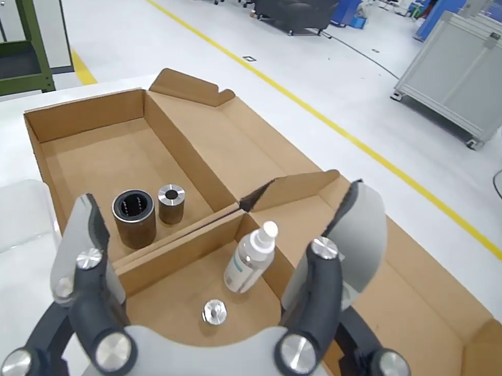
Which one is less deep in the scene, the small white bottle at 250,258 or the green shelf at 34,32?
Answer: It looks like the small white bottle is nearer.
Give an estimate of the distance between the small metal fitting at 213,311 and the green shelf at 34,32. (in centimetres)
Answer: Roughly 101.7 cm.
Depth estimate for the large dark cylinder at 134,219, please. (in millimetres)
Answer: It's roughly 297 mm from the lens.
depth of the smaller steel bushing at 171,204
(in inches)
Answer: 13.7 in from the camera.
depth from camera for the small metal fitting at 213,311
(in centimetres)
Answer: About 28.8 cm.
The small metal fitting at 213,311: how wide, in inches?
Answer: About 1.2 in.
